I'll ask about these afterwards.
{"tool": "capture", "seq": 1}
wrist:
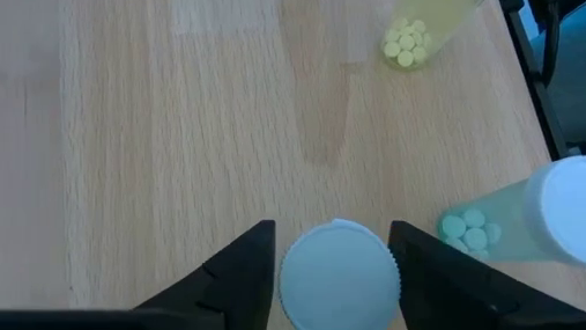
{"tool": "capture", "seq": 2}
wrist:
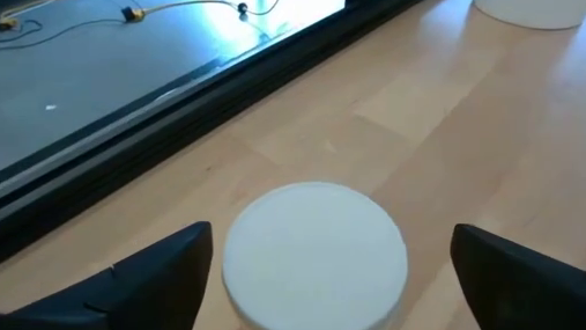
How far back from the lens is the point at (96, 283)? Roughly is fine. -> about 7 centimetres
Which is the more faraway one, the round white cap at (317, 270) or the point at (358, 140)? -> the point at (358, 140)
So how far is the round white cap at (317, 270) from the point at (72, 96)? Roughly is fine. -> about 191 centimetres
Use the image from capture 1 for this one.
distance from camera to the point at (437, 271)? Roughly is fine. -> about 8 centimetres
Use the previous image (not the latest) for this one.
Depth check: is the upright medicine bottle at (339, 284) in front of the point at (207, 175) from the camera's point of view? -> yes
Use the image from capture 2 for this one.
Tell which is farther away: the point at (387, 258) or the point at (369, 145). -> the point at (369, 145)
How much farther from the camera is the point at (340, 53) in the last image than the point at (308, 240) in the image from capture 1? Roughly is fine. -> 21 centimetres
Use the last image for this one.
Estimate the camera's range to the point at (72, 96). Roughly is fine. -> about 169 centimetres
